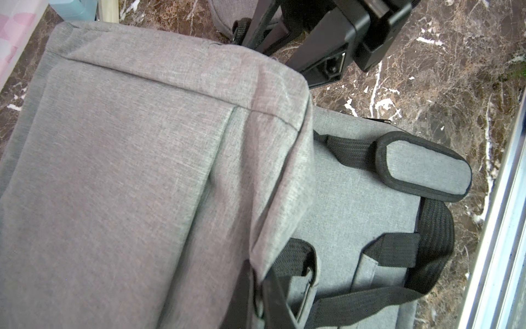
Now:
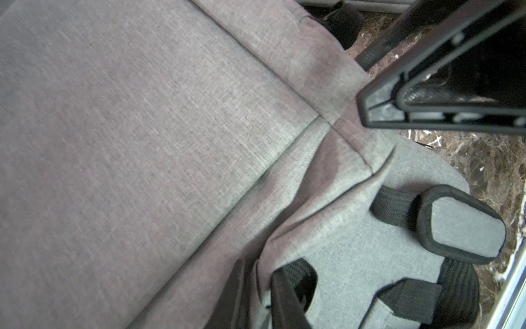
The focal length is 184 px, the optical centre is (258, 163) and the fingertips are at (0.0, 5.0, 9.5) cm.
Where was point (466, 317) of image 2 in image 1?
[445, 251]
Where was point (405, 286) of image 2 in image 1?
[385, 240]
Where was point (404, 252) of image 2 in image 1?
[379, 212]
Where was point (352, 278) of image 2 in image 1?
[338, 241]
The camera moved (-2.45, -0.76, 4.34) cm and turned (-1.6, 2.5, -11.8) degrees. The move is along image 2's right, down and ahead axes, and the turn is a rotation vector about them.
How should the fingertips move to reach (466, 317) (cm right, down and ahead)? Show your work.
In image 1: (445, 251)
Lens distortion: small
With the camera's turn undone = (445, 251) rotated by (1.6, -2.5, 11.8) degrees = (407, 275)
Disparity in x = 407 − 466 = -59 px
Pixels from centre = 407 − 258 = 149 px
Depth = (focal length × move right − pixels from centre × move ahead) / disparity = (184 × (-2.45) − 149 × 4.34) / (-59) = (-450.8 − 646.66) / (-59) = -1097.46 / (-59) = 18.6 cm
Right of the camera ≈ 21.1 cm
Down from the camera ≈ 14.6 cm
From the fingertips = (right, down, depth) − fingertips = (21.1, 14.6, 18.6) − (0.0, 5.0, 9.5) = (21.1, 9.6, 9.1) cm
Between the fingers? no
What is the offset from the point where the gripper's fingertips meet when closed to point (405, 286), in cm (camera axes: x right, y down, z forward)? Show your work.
In image 1: (385, 240)
Lens distortion: small
With the camera's turn undone = (385, 240) rotated by (1.6, -2.5, 11.8) degrees = (355, 255)
Disparity in x = 355 − 405 = -50 px
Pixels from centre = 355 − 258 = 97 px
Depth = (focal length × move right − pixels from centre × move ahead) / disparity = (184 × (-2.45) − 97 × 4.34) / (-50) = (-450.8 − 420.98) / (-50) = -871.78 / (-50) = 17.4 cm
Right of the camera ≈ 13.9 cm
Down from the camera ≈ 10.9 cm
From the fingertips = (right, down, depth) − fingertips = (13.9, 10.9, 17.4) − (0.0, 5.0, 9.5) = (13.9, 5.9, 7.9) cm
Between the fingers? no
